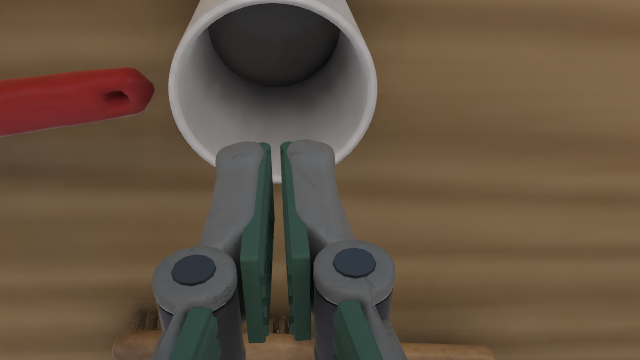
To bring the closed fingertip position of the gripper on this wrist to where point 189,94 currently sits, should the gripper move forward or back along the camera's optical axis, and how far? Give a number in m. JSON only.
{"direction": "forward", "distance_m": 0.096}

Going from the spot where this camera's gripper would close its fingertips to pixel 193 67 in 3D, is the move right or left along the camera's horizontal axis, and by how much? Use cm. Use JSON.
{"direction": "left", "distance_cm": 4.5}

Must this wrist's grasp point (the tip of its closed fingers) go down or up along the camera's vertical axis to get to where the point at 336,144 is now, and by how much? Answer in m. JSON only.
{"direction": "up", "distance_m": 0.023}

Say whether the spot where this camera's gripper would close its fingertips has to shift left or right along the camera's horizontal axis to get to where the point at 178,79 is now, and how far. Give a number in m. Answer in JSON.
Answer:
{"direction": "left", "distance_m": 0.043}

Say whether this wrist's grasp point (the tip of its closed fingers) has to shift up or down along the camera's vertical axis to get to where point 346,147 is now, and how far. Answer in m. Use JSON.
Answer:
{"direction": "up", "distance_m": 0.021}

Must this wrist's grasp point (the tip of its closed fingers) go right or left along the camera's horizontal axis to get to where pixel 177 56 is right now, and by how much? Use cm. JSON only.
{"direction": "left", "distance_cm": 4.1}

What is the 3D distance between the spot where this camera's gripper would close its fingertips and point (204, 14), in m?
0.096

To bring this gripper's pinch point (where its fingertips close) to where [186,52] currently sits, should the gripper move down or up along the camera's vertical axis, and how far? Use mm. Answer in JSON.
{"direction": "up", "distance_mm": 54}

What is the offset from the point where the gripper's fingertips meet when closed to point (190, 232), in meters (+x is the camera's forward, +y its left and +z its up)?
(0.232, 0.075, -0.026)

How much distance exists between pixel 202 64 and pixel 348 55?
6.9cm

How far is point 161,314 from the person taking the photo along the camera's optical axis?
0.099 m

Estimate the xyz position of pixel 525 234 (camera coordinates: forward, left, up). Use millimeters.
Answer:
(388, -142, -38)

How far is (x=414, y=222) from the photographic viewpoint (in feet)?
1.232

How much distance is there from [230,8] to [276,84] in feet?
0.368

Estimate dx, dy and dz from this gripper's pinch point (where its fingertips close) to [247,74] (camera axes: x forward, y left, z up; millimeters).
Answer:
(167, 29, 65)

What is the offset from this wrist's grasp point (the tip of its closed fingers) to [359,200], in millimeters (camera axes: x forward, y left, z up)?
(227, -36, -5)

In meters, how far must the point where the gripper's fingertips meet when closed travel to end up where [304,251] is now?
0.031

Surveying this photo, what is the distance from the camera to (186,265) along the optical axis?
100 mm

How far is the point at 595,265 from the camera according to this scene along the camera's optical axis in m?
0.408

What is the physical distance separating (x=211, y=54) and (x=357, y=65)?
8.6 cm
